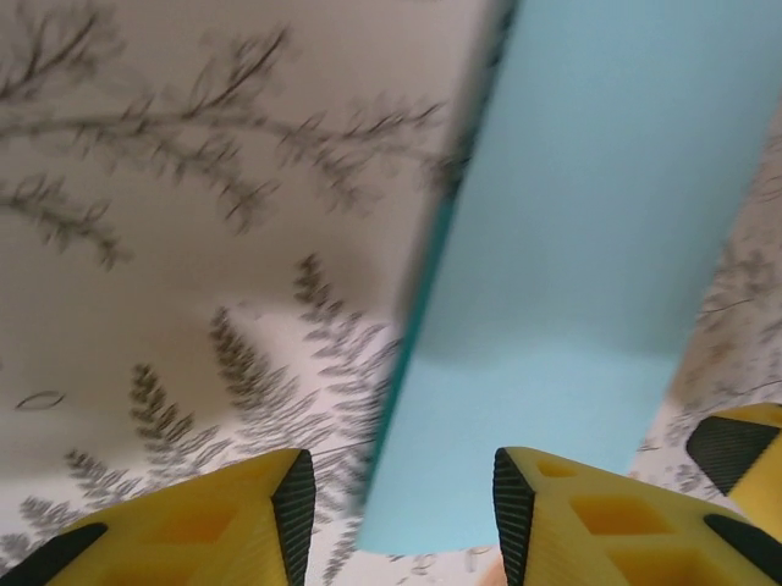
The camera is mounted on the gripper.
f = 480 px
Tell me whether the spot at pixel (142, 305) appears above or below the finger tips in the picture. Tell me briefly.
In the picture, the spot at pixel (142, 305) is above the finger tips.
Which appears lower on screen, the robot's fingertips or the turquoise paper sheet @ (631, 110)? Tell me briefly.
The robot's fingertips are lower in the picture.
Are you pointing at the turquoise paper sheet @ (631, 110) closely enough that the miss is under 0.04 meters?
No
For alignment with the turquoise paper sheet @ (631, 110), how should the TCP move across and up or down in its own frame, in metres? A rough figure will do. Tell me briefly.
You'd move 0.06 meters right and 0.06 meters up.
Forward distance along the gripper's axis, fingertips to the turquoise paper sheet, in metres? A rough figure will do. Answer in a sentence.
The fingertips would draw even with the turquoise paper sheet after a forward move of 0.06 meters.
